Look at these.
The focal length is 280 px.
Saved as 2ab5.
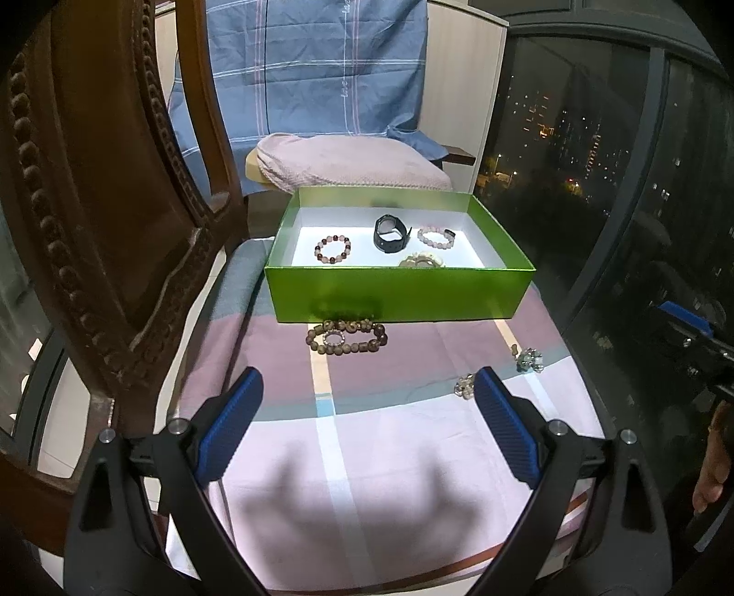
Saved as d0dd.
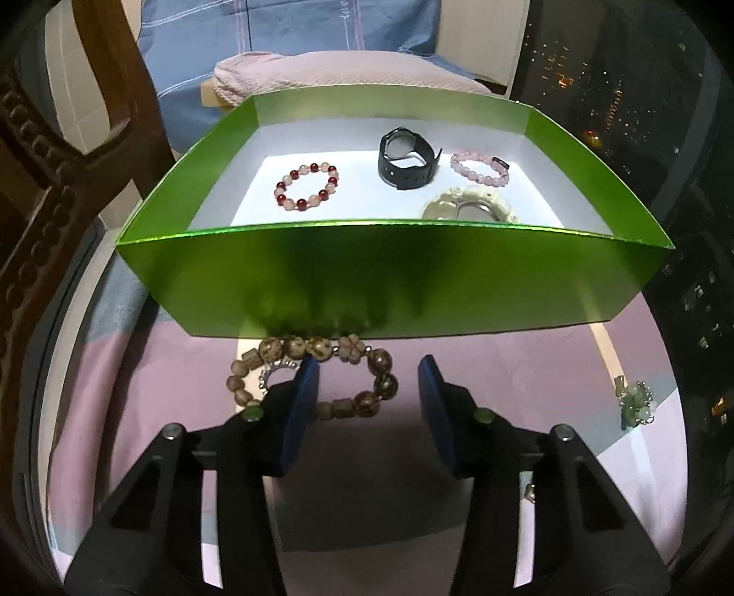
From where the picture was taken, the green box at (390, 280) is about 0.097 m away.
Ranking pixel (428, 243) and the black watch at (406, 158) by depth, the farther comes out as the black watch at (406, 158).
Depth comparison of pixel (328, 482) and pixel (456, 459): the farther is pixel (328, 482).
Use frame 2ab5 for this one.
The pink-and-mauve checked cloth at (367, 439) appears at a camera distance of 0.198 m.
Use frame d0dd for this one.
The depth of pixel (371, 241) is 0.082 m.
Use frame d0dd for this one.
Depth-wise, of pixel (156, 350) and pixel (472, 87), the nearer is pixel (156, 350).
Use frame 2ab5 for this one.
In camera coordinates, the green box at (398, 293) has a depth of 0.264 m.
